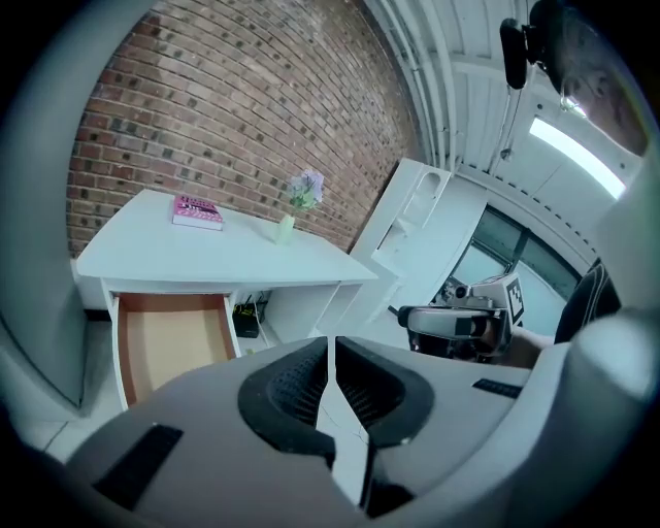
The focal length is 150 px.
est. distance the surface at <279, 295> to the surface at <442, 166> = 3.0 m
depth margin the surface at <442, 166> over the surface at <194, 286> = 1.7 m
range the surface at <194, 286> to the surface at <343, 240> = 1.6 m
